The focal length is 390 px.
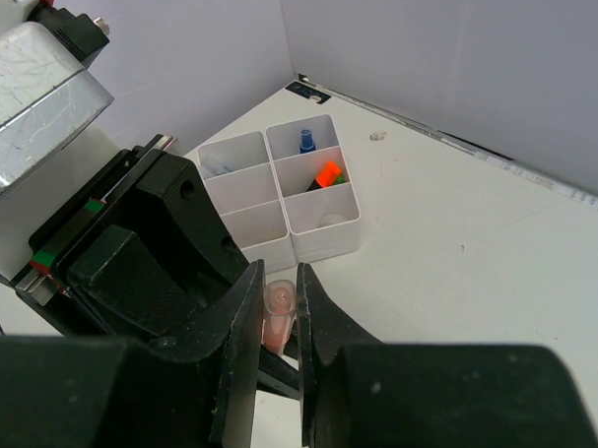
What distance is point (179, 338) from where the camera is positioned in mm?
77

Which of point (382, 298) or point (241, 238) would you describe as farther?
point (241, 238)

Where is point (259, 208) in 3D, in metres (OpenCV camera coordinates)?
(-0.052, -0.021, 0.512)

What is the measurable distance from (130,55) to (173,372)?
27.50 inches

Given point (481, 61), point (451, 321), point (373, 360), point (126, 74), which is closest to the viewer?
point (373, 360)

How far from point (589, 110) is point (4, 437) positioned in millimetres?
642

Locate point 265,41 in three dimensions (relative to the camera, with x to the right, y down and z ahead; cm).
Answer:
(-6.9, -37.5, 79.7)

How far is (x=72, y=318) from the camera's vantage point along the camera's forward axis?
0.450ft

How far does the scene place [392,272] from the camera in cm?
50.7

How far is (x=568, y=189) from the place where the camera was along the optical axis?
54.6 cm

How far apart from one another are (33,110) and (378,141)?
0.626 metres

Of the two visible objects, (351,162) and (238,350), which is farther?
(351,162)

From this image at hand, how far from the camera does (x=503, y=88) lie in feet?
1.872

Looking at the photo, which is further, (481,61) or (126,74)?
(126,74)

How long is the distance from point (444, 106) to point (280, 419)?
21.94 inches

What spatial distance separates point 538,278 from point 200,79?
2.130 feet

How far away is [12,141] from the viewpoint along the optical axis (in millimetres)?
73

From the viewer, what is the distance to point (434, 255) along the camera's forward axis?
0.512 meters

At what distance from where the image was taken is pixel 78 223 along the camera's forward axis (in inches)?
4.64

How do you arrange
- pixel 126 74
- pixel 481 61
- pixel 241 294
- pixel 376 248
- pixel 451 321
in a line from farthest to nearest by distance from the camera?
pixel 126 74 > pixel 481 61 > pixel 376 248 > pixel 451 321 > pixel 241 294

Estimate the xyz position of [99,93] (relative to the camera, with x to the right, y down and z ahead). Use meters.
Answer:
(-0.045, -0.029, 0.086)

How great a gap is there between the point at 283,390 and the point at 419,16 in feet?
1.993

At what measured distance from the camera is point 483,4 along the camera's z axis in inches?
20.26
